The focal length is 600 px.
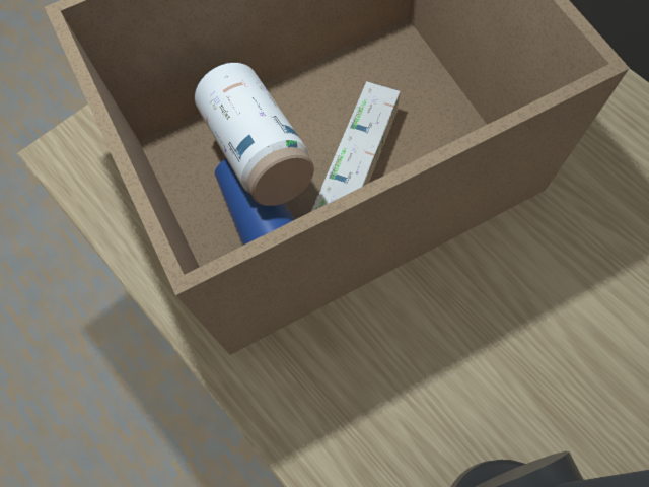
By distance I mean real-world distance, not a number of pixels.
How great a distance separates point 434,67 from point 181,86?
1.024 ft

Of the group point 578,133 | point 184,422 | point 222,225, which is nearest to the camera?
point 578,133

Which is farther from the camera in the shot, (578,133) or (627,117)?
(627,117)

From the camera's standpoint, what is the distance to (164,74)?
2.159 feet

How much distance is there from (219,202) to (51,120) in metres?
1.00

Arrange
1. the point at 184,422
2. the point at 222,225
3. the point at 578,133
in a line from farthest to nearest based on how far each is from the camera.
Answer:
the point at 184,422, the point at 222,225, the point at 578,133

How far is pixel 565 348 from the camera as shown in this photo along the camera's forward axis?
62.7cm

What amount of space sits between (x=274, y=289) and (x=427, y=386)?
0.20 m

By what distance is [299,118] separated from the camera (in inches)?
28.97

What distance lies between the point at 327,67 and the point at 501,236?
0.992 feet

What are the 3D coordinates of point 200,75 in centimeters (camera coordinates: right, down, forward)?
(-14.1, -19.1, 68.7)

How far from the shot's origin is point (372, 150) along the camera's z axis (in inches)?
26.42

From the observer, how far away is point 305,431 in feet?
1.98

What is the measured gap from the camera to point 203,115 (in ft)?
2.10

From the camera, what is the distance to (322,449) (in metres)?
0.60

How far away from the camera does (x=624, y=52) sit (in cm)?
93.2

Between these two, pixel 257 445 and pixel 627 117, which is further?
pixel 627 117

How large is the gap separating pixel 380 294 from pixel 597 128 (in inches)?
13.18

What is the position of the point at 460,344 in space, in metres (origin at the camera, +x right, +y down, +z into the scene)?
(0.143, 0.106, 0.632)

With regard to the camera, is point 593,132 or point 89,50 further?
point 593,132

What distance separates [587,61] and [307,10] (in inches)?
12.39

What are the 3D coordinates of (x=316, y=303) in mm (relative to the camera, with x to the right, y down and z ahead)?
(-8, 63, 630)

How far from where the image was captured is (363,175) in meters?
0.66
